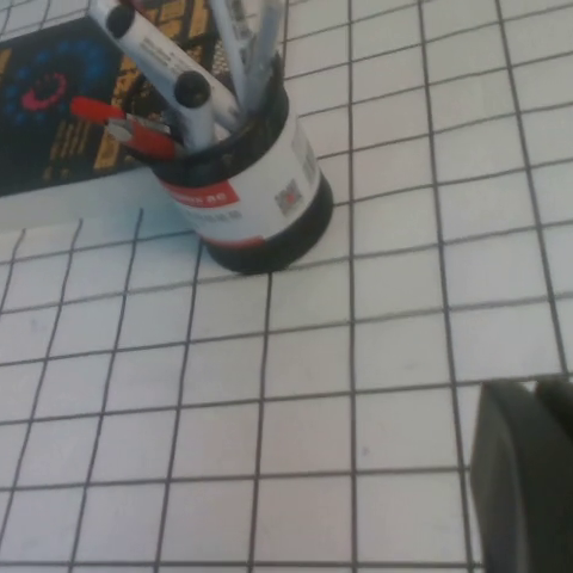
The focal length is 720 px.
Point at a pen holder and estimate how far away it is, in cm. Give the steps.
Pixel: (253, 193)
Edges: (192, 224), (309, 143)
Size in the image = √((309 - 192)² + (224 - 143)²) = 142 px
Physical size ≈ 7.6 cm
Depth = focal length × physical size / size in the image = 720 × 7.6 / 142 = 38.5 cm
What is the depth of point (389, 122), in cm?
43.6
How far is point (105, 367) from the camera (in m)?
0.420
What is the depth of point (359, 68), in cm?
47.2
